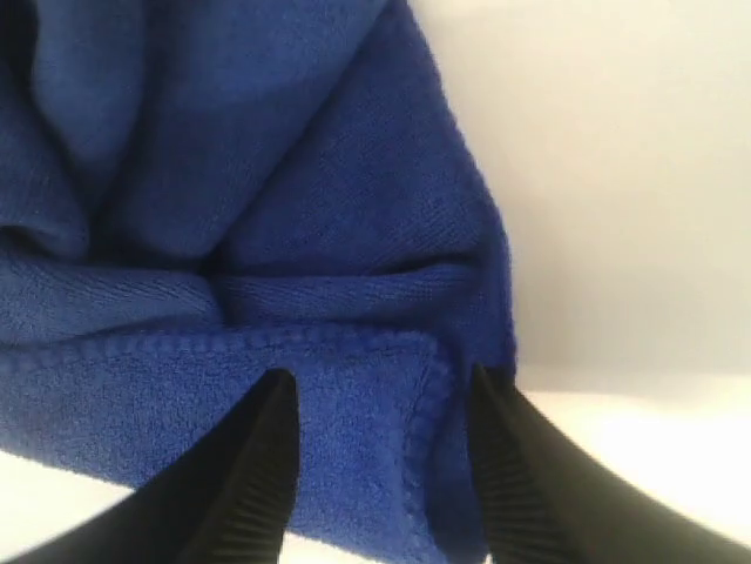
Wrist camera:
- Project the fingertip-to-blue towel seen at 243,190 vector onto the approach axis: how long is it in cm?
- 4.0 centimeters
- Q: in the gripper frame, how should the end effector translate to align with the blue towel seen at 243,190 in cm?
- left 3.4 centimeters, then up 3.6 centimeters
